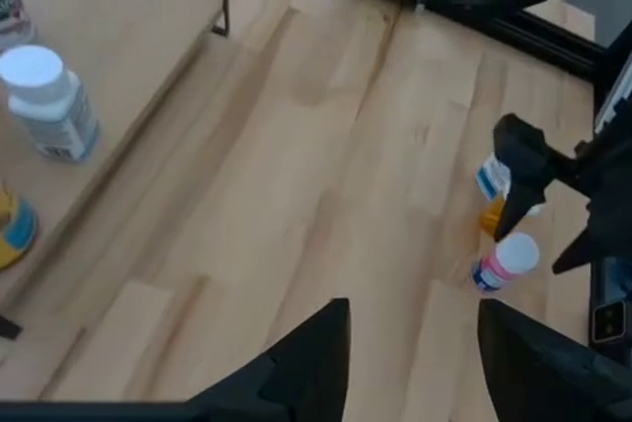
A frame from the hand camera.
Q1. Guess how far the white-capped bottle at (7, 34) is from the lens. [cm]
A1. Approximately 38.4 cm.

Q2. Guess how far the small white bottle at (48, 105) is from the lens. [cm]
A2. Approximately 31.9 cm.

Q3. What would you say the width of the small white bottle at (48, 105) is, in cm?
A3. Approximately 5.0 cm.

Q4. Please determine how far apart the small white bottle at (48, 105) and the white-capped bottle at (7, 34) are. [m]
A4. Approximately 0.136 m.

